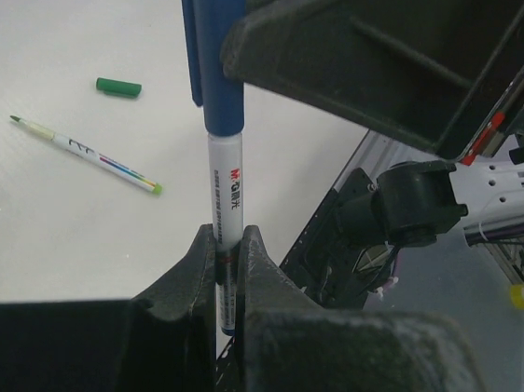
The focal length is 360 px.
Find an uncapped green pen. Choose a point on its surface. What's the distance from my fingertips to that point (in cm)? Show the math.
Where the fingertips would meet: pixel (232, 232), depth ~ 14.8 cm
Uncapped green pen: pixel (89, 152), depth ~ 31.1 cm
Forward = object depth - fingertip depth = 31.1 - 14.8 = 16.3 cm
Right of the fingertips ~ -13.2 cm
Down from the fingertips ~ -4.2 cm
Total distance = sqrt(forward**2 + right**2 + down**2) = sqrt(16.3**2 + (-13.2)**2 + (-4.2)**2) = 21.4 cm
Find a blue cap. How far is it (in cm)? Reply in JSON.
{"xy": [215, 47], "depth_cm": 8.5}
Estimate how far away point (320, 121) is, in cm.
54.3
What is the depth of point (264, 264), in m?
0.099
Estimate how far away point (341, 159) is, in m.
0.546
